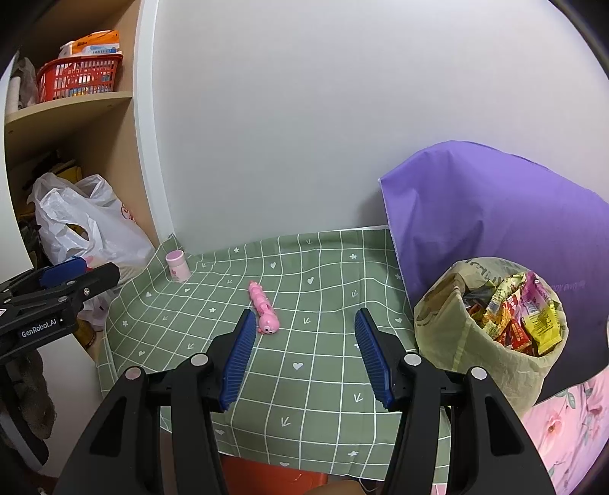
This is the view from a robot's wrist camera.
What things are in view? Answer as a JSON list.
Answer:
["robot gripper", "green checked cloth", "pink object", "small pink-and-white container", "sack of colourful packets", "purple sheet", "white plastic bag", "red basket", "shelves"]
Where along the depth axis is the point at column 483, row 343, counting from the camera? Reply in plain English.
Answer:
Close to 196 mm.
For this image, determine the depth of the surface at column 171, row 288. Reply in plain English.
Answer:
The surface at column 171, row 288 sits about 497 mm away.
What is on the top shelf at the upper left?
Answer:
A red plastic basket
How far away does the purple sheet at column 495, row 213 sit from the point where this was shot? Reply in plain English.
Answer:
Maybe 317 mm.
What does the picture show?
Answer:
A robot gripper with blue pads faces a green checked cloth holding a pink object and a small pink-and-white container, with a sack of colourful packets on the right and shelves on the left.
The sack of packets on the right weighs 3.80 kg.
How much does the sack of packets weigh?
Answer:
The sack of packets weighs 3.80 kg.
